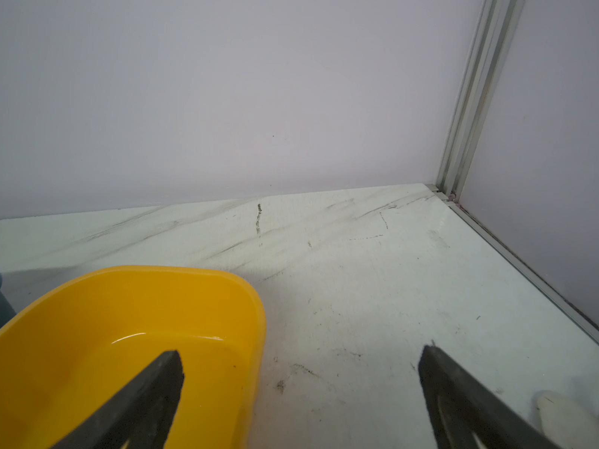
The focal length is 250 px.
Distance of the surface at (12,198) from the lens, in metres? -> 0.394 m.
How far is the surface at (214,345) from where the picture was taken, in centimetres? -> 20.6 cm.
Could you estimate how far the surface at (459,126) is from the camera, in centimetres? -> 39.5 cm.
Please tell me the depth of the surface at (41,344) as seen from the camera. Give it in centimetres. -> 16.8 cm.
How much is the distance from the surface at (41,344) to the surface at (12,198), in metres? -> 0.381 m.
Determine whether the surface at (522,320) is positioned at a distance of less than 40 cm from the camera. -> Yes.
